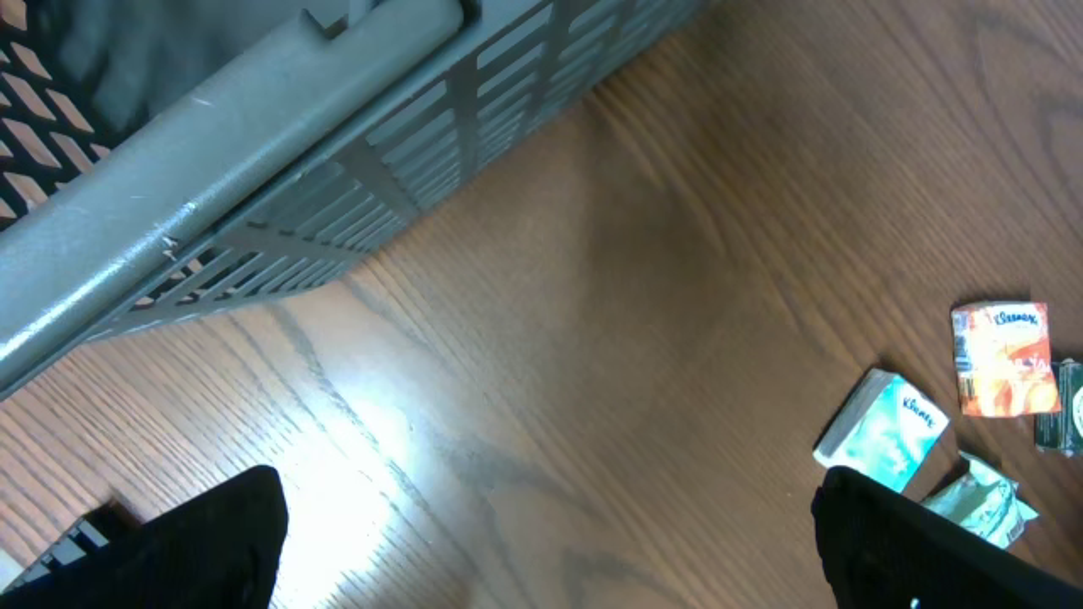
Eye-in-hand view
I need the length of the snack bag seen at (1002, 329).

About 7.4 centimeters

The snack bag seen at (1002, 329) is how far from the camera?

About 35.3 centimeters

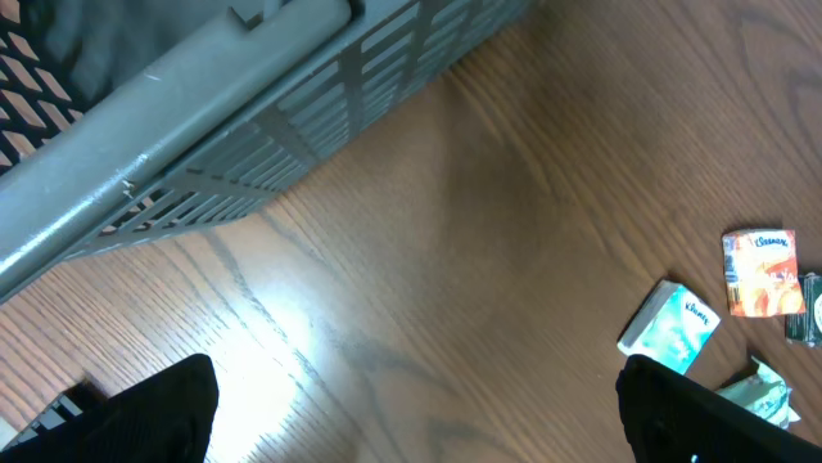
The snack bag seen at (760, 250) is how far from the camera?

About 35.3 centimeters

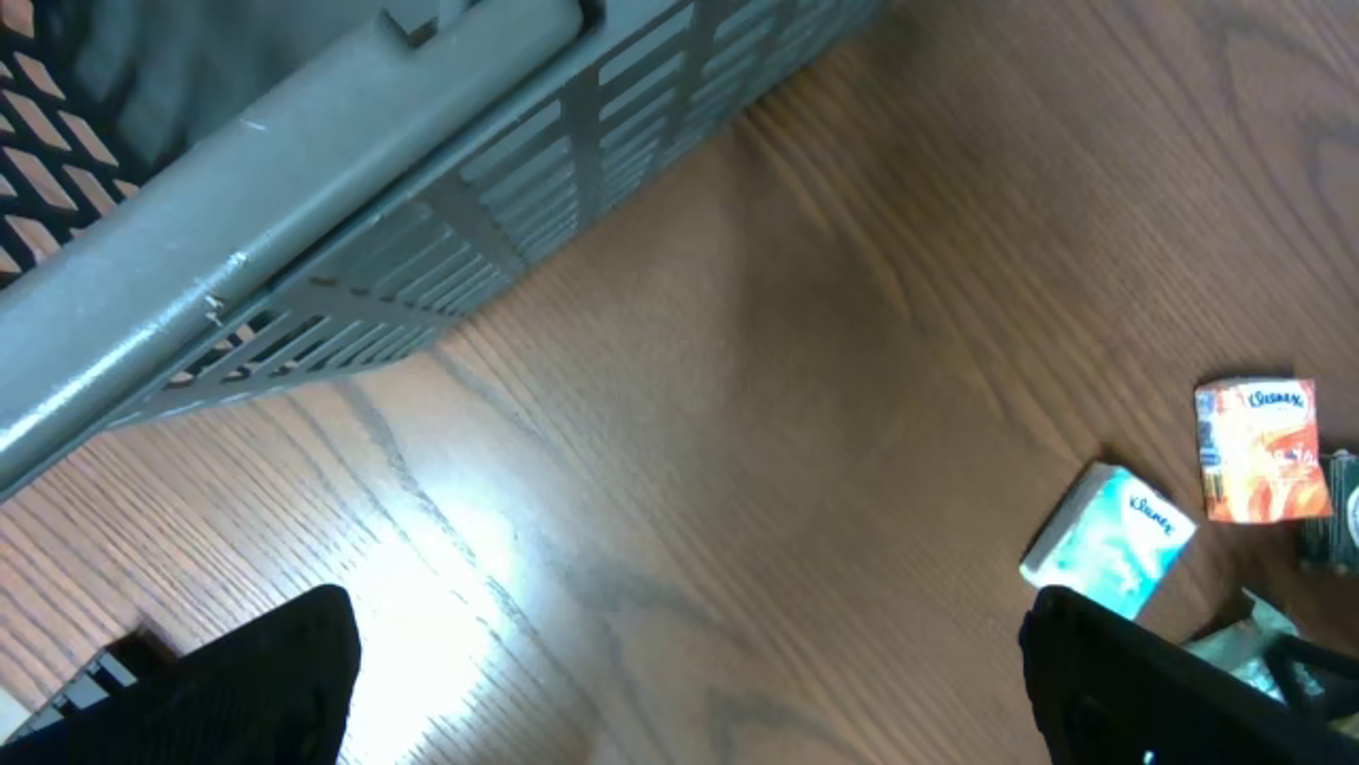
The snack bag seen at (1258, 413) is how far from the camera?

About 35.3 centimeters

